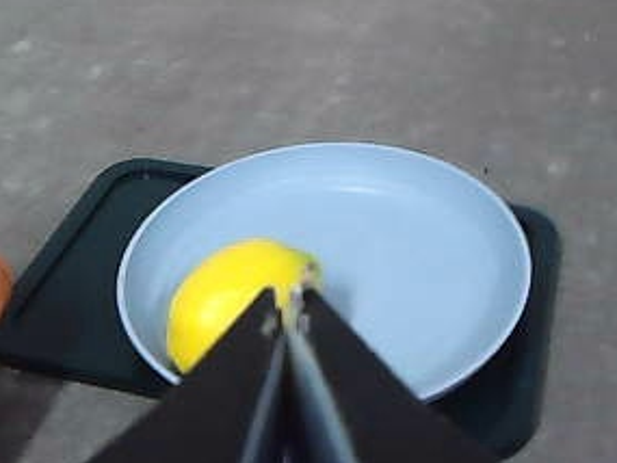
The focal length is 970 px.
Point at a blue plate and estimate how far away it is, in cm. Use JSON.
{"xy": [423, 252], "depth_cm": 50.0}
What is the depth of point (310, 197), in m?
0.54
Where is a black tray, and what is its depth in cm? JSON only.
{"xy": [61, 327], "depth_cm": 48.4}
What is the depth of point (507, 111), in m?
0.62
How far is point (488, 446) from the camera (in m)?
0.41
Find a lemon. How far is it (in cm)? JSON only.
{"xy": [234, 273], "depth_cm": 42.3}
